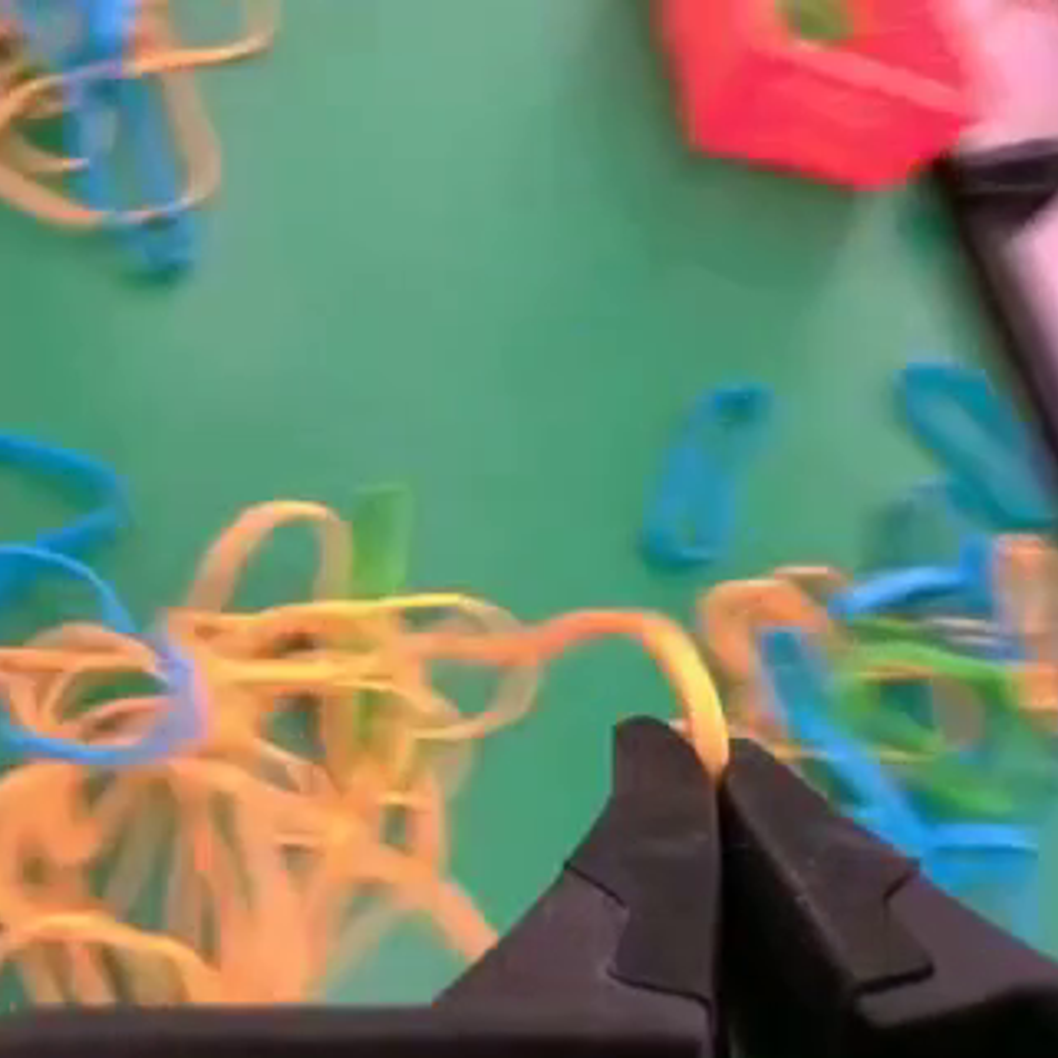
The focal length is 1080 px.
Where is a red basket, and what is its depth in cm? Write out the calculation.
Position in the image: (842, 113)
Endpoints: (680, 93), (970, 93)
Size in pixels = 970 - 680 = 290 px
True size ≈ 10.7 cm
Depth = focal length * true size / size in pixels = 1080 * 10.7 / 290 = 39.8 cm
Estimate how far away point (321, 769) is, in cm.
23.6
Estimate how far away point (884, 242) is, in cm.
43.8
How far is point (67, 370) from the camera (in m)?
0.256
